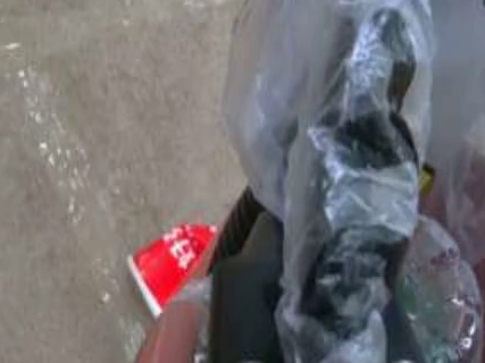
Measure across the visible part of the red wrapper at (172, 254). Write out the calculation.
True size: about 8.7 cm
Opposite edges: (138, 291), (202, 223)
Size in pixels = sqrt((202 - 138)^2 + (291 - 223)^2) = 93 px
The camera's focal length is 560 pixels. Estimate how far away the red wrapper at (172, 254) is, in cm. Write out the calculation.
Depth = focal length * true size / size in pixels = 560 * 8.7 / 93 = 52.4 cm
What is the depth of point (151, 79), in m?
0.636
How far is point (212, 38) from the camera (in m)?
0.691
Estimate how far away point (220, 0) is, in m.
0.718
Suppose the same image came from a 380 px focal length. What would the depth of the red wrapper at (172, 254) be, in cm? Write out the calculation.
Depth = focal length * true size / size in pixels = 380 * 8.7 / 93 = 35.5 cm
